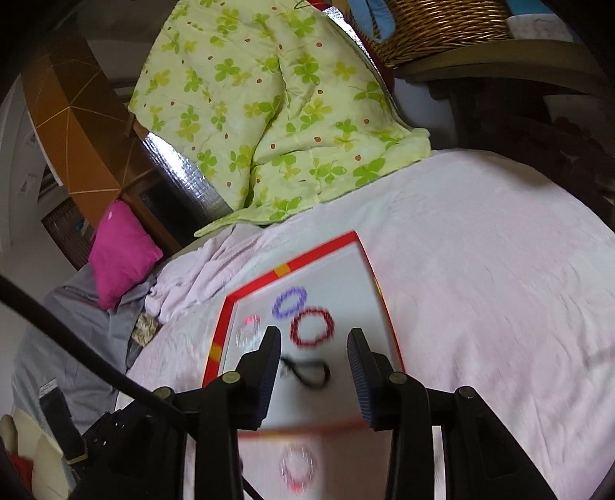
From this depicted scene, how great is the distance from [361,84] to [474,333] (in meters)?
0.794

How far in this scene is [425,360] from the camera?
0.653 ft

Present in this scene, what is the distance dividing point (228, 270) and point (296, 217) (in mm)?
223

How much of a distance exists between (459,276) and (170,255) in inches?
39.58

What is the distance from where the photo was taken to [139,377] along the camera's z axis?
0.471 metres

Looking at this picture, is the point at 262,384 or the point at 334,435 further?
the point at 334,435

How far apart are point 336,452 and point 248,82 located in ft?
3.101

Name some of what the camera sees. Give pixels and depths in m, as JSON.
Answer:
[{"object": "tray", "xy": [221, 335], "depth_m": 0.370}, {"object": "black clasp", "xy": [308, 371], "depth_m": 0.251}]

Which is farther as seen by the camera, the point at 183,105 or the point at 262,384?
the point at 183,105

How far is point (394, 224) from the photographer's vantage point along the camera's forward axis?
0.371 meters

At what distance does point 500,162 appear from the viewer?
0.331 m

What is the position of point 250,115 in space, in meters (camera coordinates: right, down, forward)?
(-0.209, -0.532, 0.658)

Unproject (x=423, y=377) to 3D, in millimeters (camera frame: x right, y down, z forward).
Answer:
(105, 99, 188)

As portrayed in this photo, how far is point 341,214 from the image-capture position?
49.1 centimetres

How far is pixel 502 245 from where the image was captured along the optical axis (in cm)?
22.9

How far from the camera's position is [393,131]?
62.9cm

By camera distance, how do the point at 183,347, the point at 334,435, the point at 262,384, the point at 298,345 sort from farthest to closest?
the point at 183,347
the point at 298,345
the point at 334,435
the point at 262,384

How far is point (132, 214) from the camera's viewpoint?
2.432 ft
